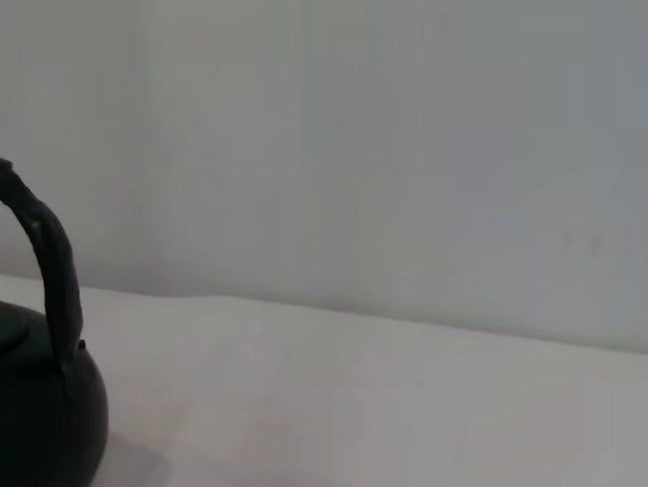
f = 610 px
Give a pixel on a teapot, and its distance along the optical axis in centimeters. column 40, row 416, 23.3 centimetres
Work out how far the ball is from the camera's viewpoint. no ball in this image
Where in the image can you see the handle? column 50, row 263
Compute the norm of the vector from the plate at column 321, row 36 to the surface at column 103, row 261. not in the image
